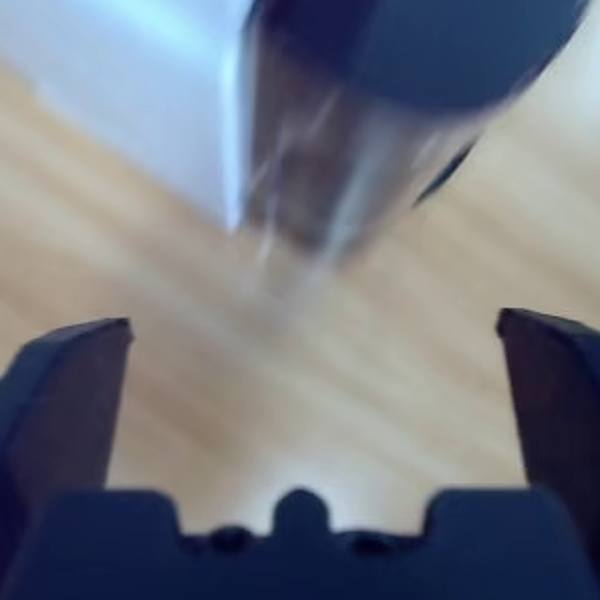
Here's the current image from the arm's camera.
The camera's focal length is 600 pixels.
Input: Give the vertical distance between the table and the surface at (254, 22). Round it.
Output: 0.17 m.
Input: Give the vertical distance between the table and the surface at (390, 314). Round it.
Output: 0.00 m.
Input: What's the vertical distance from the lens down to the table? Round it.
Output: 0.31 m.
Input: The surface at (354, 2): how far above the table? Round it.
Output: 0.17 m.
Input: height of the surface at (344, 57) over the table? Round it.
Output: 0.17 m.
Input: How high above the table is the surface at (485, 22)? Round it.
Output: 0.17 m.
